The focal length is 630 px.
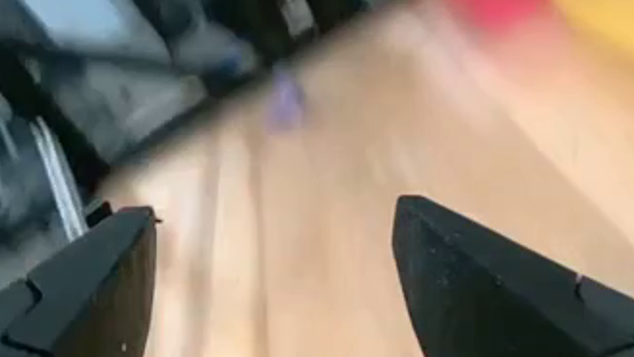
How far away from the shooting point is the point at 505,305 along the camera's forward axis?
0.255 ft

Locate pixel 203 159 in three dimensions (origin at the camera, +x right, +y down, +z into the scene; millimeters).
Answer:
(-123, -21, 664)

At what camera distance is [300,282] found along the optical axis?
0.405 metres

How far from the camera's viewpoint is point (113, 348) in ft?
0.249

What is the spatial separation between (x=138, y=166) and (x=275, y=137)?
23.9cm

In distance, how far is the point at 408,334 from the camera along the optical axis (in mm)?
325

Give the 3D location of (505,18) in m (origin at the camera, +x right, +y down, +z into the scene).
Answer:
(0.145, -0.126, 0.506)

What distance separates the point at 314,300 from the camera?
0.385 m

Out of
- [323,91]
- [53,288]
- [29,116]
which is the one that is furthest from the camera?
[29,116]

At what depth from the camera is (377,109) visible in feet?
1.728

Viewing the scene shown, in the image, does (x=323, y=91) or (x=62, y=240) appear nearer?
(x=323, y=91)

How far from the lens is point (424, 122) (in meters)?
0.470

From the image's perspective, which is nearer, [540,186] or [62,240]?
[540,186]

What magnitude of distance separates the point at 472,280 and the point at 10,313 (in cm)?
5.5

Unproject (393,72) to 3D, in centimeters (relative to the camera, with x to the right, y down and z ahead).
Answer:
(6.6, -9.5, 56.6)

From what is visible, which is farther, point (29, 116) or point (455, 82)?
point (29, 116)

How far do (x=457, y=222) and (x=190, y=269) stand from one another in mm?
422

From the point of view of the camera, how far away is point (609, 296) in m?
0.076

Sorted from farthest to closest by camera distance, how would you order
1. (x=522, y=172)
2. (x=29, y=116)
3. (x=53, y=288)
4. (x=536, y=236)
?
(x=29, y=116), (x=522, y=172), (x=536, y=236), (x=53, y=288)

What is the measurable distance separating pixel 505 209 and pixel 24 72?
0.560 meters

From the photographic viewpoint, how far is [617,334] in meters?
0.067

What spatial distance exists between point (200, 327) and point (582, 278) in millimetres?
376

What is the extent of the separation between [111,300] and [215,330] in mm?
355
